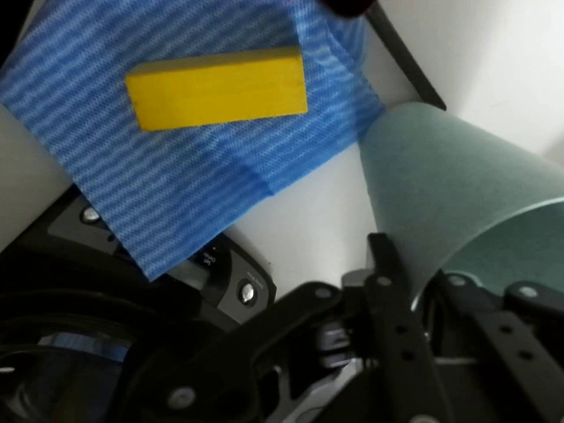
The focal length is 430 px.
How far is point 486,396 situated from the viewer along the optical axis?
8.3cm

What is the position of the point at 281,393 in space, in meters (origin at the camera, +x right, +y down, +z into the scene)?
(0.000, 0.044, 0.105)

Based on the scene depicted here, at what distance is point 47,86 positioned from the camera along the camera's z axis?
0.750 ft

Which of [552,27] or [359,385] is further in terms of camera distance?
[552,27]

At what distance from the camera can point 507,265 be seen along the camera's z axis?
0.599ft

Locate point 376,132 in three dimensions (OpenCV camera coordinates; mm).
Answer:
(50, -42, 224)

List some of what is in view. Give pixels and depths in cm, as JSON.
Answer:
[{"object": "blue cloth", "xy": [192, 171], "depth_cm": 25.2}]

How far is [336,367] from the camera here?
0.123m

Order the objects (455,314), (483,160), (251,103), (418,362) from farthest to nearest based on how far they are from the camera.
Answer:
1. (251,103)
2. (483,160)
3. (455,314)
4. (418,362)

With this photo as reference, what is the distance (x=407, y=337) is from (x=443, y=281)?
0.128ft

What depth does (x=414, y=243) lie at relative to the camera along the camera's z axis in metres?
0.138

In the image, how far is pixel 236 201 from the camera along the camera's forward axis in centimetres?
25.5

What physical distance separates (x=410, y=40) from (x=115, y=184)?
178 millimetres

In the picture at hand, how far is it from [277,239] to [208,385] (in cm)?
20.3

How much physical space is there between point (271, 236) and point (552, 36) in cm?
20.0

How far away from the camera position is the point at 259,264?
0.299 meters

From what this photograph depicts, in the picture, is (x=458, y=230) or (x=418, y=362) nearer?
(x=418, y=362)

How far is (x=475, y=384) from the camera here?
86 mm
